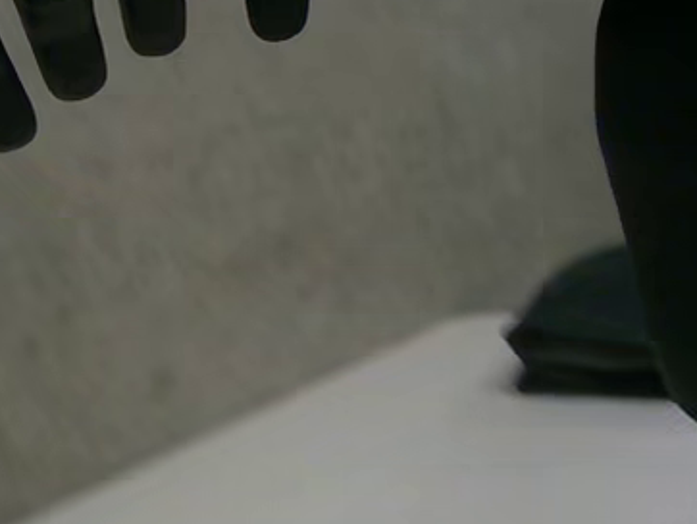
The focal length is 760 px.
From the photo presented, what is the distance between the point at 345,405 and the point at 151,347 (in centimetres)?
20.3

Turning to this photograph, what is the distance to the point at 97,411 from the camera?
27.28 inches

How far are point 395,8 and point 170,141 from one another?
0.375m

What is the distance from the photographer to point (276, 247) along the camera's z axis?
841 millimetres

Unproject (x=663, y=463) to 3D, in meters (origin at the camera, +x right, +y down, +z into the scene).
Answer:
(0.202, 0.130, 0.490)

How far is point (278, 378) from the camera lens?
0.833 meters

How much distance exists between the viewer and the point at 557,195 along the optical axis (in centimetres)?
119.3

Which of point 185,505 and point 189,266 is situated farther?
point 189,266

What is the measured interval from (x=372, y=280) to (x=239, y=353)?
0.211 meters

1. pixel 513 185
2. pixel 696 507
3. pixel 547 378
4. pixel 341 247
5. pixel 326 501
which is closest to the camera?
pixel 696 507

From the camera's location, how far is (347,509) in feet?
1.717

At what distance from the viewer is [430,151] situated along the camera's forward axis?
1010 millimetres

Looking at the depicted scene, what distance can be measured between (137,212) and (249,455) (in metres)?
0.258

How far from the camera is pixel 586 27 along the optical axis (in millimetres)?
1259

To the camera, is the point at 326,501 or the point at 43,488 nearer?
the point at 326,501

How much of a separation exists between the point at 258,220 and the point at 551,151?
557 mm

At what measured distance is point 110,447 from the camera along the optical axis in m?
0.700

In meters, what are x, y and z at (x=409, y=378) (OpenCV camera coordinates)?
(0.063, 0.124, 0.799)

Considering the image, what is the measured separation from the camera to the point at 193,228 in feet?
2.530

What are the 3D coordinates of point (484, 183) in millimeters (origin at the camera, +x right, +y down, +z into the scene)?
(187, -107, 1079)

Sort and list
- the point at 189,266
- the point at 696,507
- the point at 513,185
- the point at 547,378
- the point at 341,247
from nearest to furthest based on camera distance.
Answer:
the point at 696,507
the point at 547,378
the point at 189,266
the point at 341,247
the point at 513,185

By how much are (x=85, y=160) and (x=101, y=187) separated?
0.093 ft
